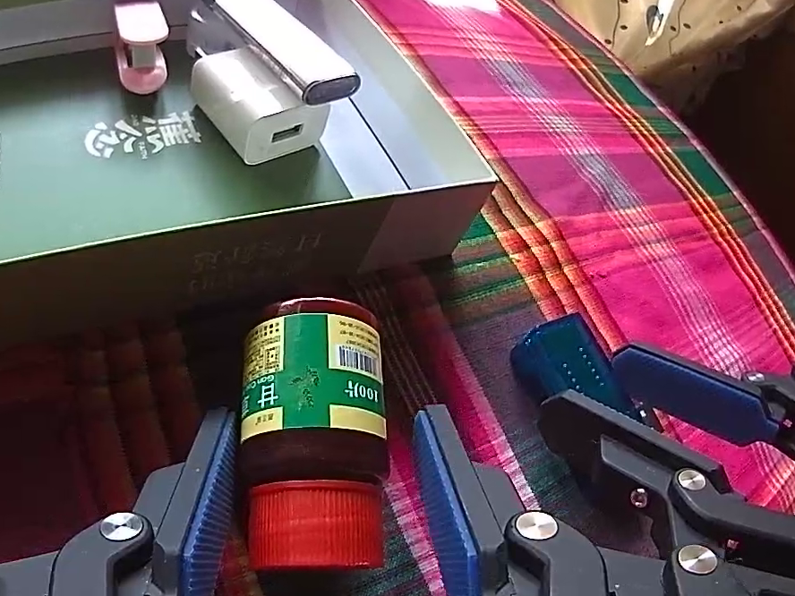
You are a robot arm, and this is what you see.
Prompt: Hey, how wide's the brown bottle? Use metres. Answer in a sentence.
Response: The span of the brown bottle from edge to edge is 0.031 m.

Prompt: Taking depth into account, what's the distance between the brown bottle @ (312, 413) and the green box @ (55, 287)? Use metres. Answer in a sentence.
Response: The 3D distance between the brown bottle and the green box comes to 0.062 m.

